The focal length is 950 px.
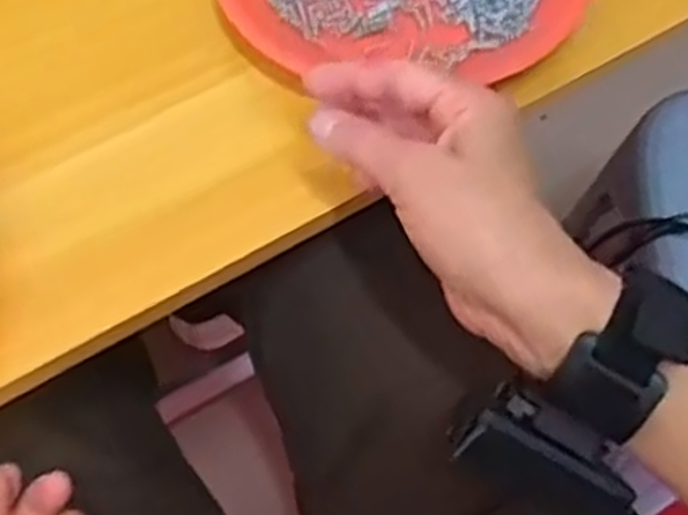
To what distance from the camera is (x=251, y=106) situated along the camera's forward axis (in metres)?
0.479

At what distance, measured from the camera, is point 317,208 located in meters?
0.446

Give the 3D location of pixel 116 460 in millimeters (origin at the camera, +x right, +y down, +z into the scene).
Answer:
(-120, 106, 506)

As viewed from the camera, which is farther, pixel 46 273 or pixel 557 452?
pixel 46 273

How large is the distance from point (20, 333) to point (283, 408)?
0.148 meters

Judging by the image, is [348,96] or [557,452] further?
[348,96]

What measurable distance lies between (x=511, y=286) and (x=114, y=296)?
0.648 feet

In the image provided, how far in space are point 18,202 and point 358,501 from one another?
0.732ft

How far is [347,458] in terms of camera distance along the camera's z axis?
18.86 inches

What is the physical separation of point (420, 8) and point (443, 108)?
0.466 ft

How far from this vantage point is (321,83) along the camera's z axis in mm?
404

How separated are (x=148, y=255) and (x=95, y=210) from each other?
40 millimetres

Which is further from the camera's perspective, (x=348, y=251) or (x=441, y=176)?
(x=348, y=251)

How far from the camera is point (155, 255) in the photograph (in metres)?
0.455

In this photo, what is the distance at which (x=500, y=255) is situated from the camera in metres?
0.339

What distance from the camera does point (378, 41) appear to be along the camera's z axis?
484mm

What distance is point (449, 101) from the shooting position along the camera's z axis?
14.61 inches

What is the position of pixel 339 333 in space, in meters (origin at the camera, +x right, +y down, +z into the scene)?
(-0.003, 0.038, 0.480)

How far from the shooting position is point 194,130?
1.587 ft

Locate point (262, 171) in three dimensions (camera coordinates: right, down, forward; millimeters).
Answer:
(-40, -43, 464)

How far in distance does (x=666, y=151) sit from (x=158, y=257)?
0.421 meters

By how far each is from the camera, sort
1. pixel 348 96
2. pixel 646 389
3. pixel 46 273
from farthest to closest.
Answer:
pixel 46 273 > pixel 348 96 > pixel 646 389

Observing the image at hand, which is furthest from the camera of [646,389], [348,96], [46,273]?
[46,273]
